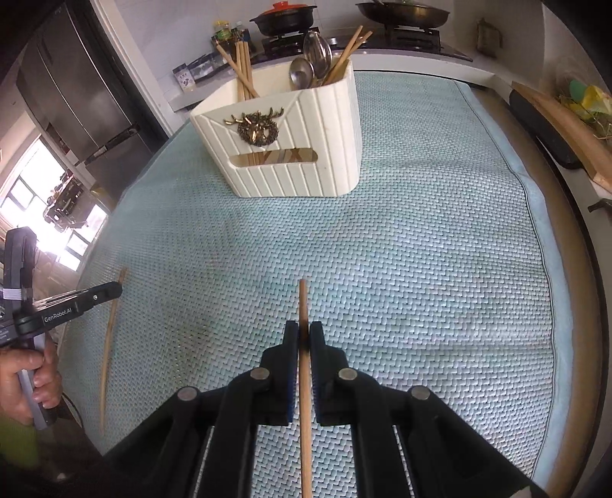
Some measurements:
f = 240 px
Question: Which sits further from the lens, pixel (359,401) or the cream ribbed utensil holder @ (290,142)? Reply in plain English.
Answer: the cream ribbed utensil holder @ (290,142)

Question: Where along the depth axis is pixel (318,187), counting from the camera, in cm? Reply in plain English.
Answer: Around 23.9 cm.

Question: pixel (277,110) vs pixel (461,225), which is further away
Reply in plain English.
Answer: The more distant is pixel (461,225).

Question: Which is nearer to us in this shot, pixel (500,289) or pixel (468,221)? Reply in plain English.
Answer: Pretty sure it's pixel (500,289).

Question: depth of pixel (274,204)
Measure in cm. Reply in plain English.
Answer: 26.7 cm or so.

